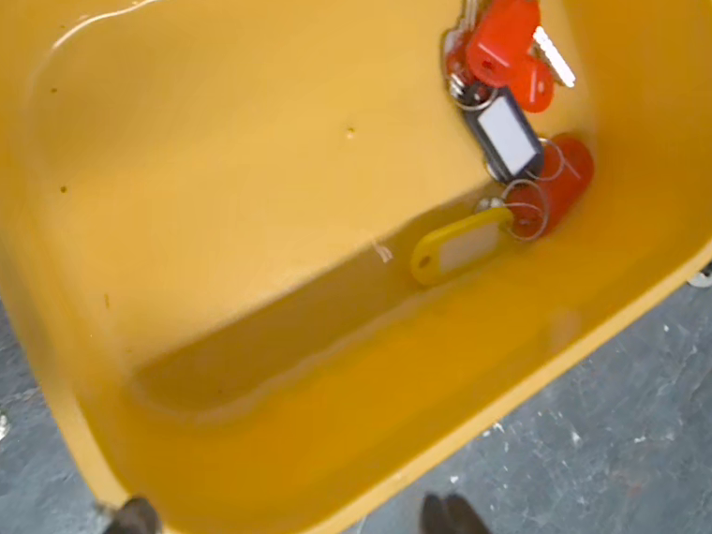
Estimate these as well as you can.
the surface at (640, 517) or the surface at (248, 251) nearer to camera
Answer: the surface at (248, 251)
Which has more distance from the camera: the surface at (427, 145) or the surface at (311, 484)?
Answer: the surface at (427, 145)
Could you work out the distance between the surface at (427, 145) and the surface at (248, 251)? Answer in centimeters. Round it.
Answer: 8 cm
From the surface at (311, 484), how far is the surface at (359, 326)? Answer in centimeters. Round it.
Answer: 7 cm
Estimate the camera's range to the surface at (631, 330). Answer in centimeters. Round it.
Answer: 31 cm
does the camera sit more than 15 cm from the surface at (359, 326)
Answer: yes
